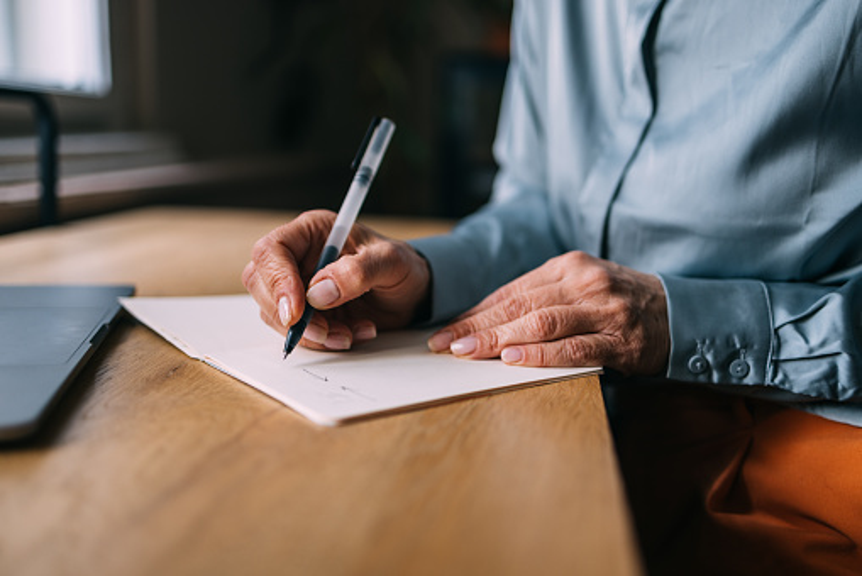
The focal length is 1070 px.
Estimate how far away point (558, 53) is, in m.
0.778
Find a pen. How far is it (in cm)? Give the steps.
Location: (348, 209)
Opposite edges: (287, 356), (386, 119)
Size in pixels = √((386 - 287)² + (356 - 119)²) = 257 px
Actual size ≈ 14.6 cm
Distance from the camera = focal length · actual size / size in pixels = 1070 · 14.6 / 257 = 60.8 cm
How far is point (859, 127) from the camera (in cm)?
63.5
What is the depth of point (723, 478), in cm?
59.7
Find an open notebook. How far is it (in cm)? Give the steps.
Location: (327, 373)
Opposite edges: (124, 305), (598, 370)
Size in pixels = √((598 - 124)² + (370 - 305)²) = 478 px
Actual size ≈ 24.0 cm
Distance from the camera = focal length · actual size / size in pixels = 1070 · 24.0 / 478 = 53.7 cm
